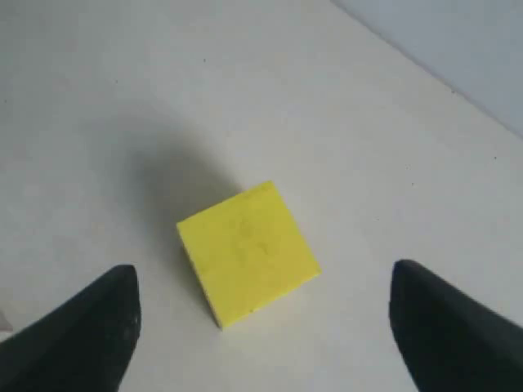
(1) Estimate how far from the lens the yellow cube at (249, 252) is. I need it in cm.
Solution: 20.9 centimetres
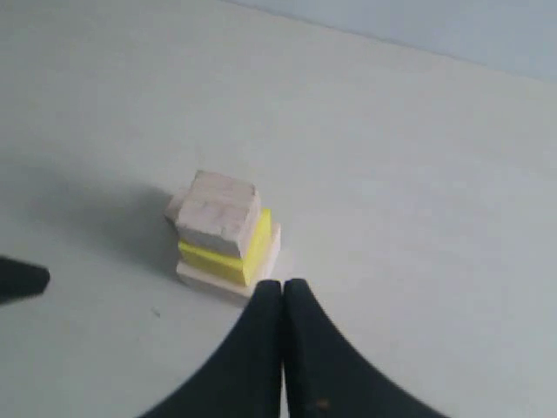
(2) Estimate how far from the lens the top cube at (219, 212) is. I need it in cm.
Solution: 32.6 centimetres
